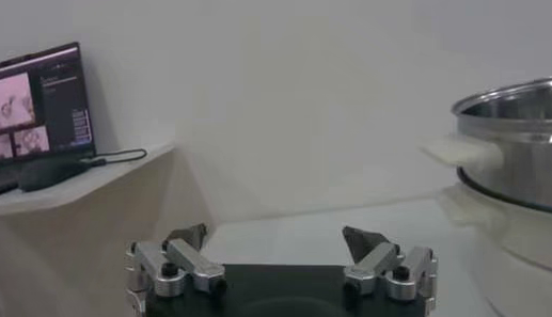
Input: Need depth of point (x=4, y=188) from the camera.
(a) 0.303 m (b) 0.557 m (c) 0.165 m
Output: (b) 0.557 m
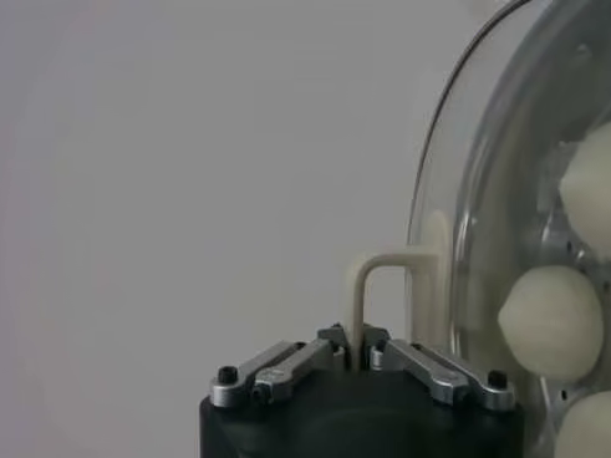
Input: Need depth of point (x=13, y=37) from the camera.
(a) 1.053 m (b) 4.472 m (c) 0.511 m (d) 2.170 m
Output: (c) 0.511 m
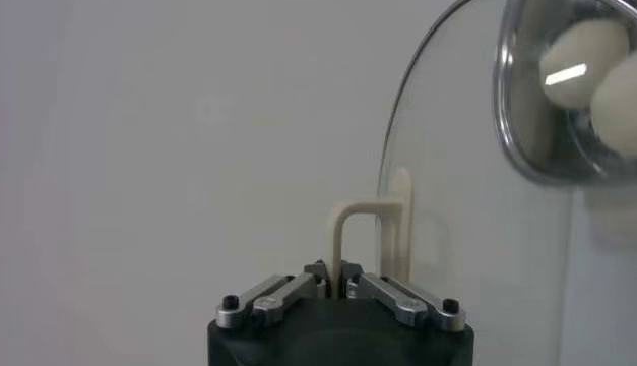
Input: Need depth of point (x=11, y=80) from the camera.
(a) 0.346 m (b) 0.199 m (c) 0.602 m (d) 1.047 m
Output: (c) 0.602 m
